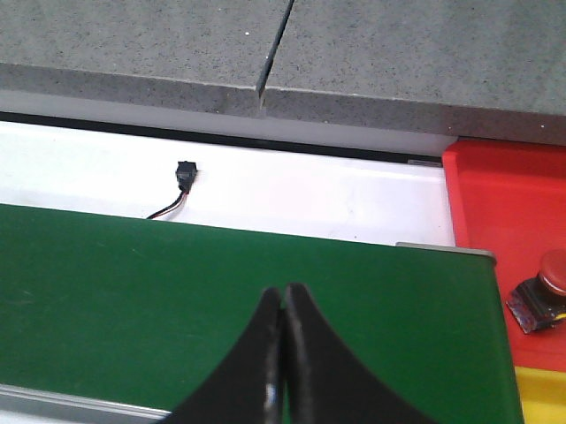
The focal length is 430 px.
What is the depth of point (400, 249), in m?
0.355
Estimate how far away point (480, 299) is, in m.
0.327
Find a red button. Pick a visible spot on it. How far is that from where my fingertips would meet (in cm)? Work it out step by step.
Where the fingertips would meet: pixel (291, 321), depth ≈ 11.7 cm
Red button: pixel (553, 262), depth ≈ 34.0 cm
Ahead = object depth - fingertip depth = 34.0 - 11.7 = 22.3 cm
Right of the fingertips ≈ 20.8 cm
Down from the fingertips ≈ 1.5 cm
Distance = sqrt(ahead^2 + right^2 + down^2) = sqrt(22.3^2 + 20.8^2 + 1.5^2) = 30.5 cm
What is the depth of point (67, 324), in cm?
31.7
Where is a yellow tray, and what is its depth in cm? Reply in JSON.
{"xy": [541, 386], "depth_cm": 33.3}
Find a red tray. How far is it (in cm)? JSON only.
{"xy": [506, 185], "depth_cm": 49.6}
